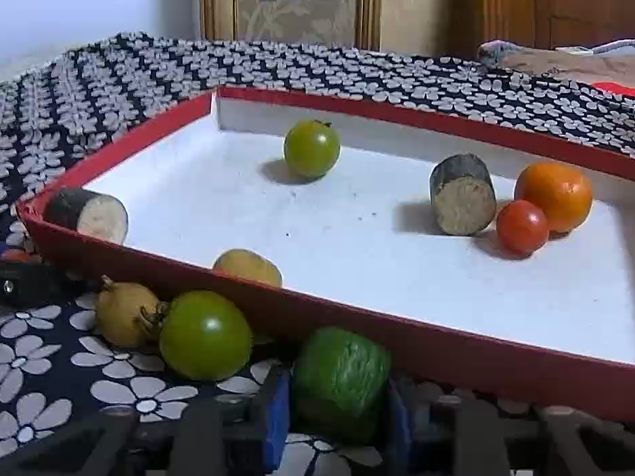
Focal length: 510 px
[request] Which way should the gripper drift, left or right, to steer clear of the green tomato near x=204, y=343?
[reply] right
[request] With col = 1 - int(2 * x / width), which index would the green tomato near x=204, y=343 get, column 1 or column 0?
[reply] column 1
[request] Cropping slivers off the image's upper edge, which object is lost sooner, the small red tomato near x=520, y=224 or the green tomato near x=204, y=343?
[reply] the small red tomato
